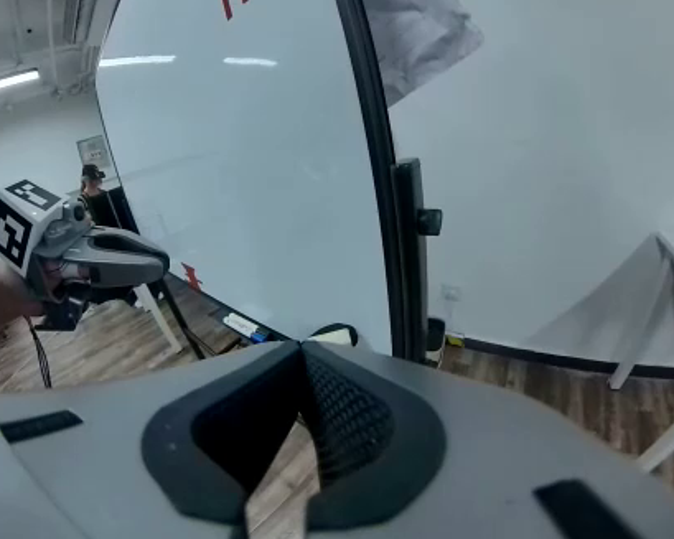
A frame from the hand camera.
The camera's distance to the surface at [378, 23] comes out to 16.3 cm.
The extra depth of the surface at [500, 211] over the surface at [310, 81] is 72.4 cm.
The surface at [500, 211] and the surface at [378, 23] sit about 98.5 cm from each other.
Out of the surface at [107, 48] and the surface at [424, 229], the one further from the camera is the surface at [107, 48].
Along the camera's viewing axis, the surface at [84, 152] is 243.6 cm out.
